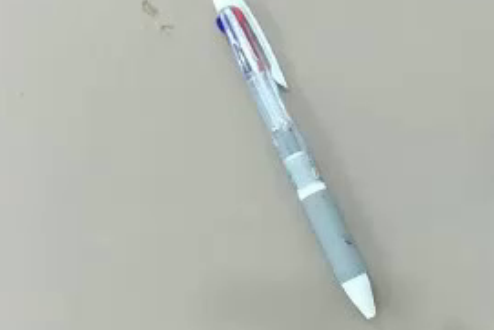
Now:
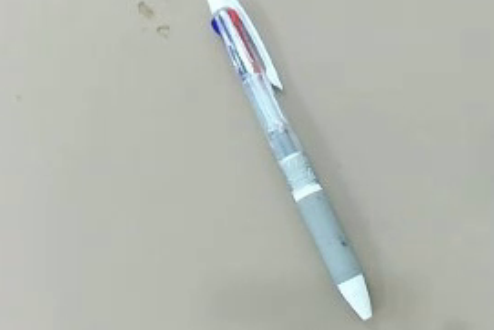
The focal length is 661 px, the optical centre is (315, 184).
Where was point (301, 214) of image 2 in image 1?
[306, 213]
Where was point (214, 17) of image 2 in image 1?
[219, 15]
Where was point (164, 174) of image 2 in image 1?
[168, 172]
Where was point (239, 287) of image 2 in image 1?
[242, 286]
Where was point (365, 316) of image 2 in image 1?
[369, 315]
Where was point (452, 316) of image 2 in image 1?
[455, 316]
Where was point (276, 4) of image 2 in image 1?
[280, 3]
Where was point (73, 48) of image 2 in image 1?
[77, 46]
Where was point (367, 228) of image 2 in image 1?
[370, 228]
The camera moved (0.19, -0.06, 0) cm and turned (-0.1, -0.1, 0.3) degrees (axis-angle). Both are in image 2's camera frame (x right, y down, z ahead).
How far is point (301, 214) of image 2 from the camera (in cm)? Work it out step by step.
In image 1: (306, 213)
Lens distortion: small
Corrected for the turn = (306, 213) rotated by (0.1, 0.1, -0.3) degrees = (307, 212)
Shift in x = 307 − 301 = 6 px, too small to triangulate
Depth ≈ 24.6 cm
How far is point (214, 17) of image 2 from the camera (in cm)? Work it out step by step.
In image 1: (219, 15)
Lens distortion: too large to triangulate
Depth ≈ 26.0 cm
